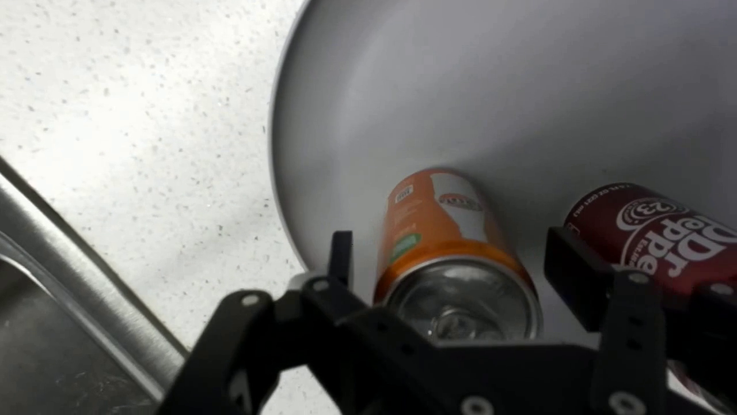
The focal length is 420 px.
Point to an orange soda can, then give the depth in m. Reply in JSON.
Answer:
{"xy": [432, 219], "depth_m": 0.157}

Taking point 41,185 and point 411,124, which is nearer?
point 411,124

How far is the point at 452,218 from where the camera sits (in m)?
0.156

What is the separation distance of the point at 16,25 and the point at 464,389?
0.902ft

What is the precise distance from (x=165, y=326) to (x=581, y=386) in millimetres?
258

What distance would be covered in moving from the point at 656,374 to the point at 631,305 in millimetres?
26

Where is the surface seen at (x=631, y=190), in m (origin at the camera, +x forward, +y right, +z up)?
(0.210, 0.129, 0.006)

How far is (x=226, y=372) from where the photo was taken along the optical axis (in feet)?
0.279

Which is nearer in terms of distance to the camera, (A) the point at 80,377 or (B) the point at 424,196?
(B) the point at 424,196

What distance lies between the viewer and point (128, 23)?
0.214 m

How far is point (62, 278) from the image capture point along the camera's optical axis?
26.2 cm

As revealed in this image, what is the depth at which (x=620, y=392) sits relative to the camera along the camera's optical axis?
7.1 centimetres

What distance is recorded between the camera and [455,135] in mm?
220

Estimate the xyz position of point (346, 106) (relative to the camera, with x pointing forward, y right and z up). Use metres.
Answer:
(0.218, -0.013, 0.050)

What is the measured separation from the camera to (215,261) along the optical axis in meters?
0.253

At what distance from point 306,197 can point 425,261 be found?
0.354 ft

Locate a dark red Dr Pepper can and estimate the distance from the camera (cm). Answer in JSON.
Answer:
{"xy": [650, 231], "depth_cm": 17.2}

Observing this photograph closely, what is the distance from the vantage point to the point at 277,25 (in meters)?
0.211

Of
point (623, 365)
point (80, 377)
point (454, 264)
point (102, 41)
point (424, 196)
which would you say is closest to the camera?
point (623, 365)
